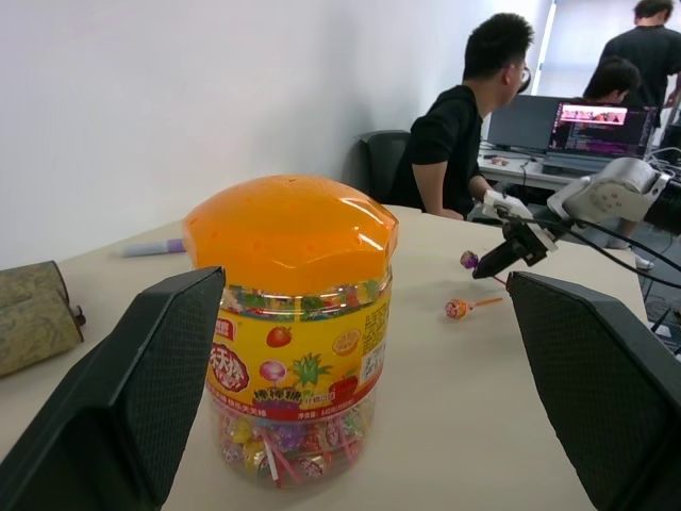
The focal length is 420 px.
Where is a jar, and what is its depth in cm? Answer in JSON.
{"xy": [293, 320], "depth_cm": 20.4}
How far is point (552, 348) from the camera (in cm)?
8.3
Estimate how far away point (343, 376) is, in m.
0.227
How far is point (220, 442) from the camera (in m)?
0.269
